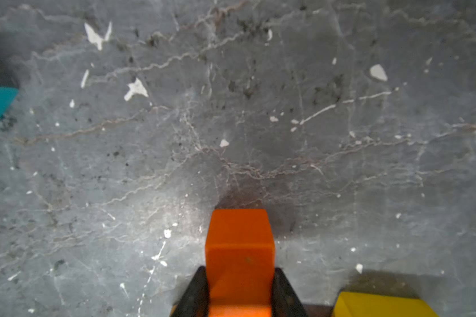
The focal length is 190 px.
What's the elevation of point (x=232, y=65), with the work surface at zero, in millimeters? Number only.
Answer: 0
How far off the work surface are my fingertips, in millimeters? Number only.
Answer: 19
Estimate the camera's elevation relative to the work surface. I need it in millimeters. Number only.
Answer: 93
